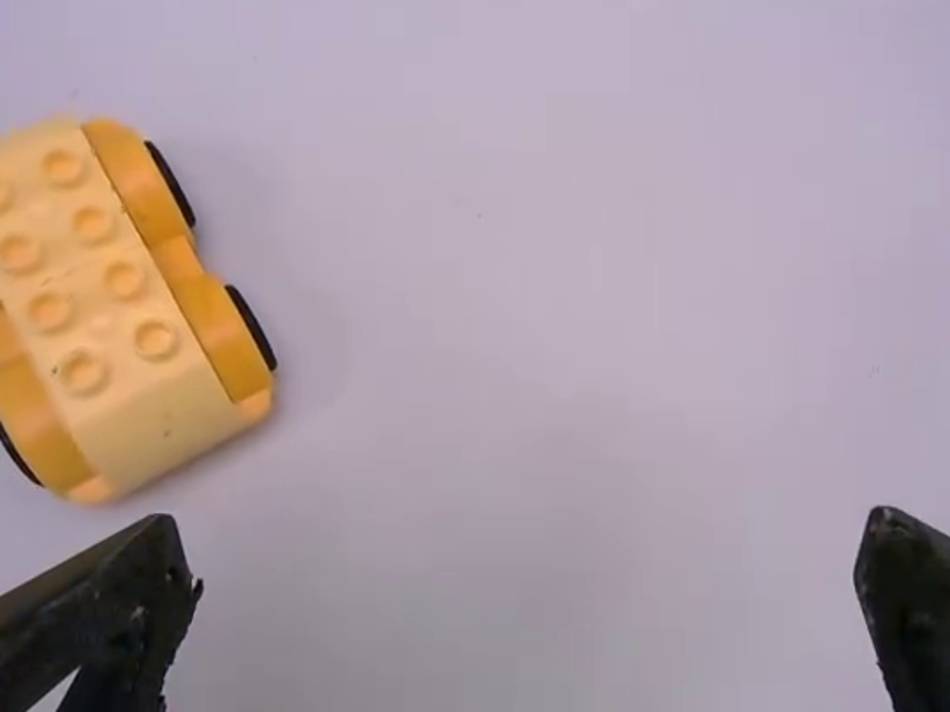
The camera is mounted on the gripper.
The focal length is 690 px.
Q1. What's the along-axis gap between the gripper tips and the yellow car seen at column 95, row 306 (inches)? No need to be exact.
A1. About 3 inches.

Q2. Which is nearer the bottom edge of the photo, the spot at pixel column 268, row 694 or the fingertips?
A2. The spot at pixel column 268, row 694.

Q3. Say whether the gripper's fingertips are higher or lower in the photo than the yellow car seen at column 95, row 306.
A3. Lower.

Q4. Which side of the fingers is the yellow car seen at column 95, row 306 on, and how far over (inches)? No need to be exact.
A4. Left 4 inches.

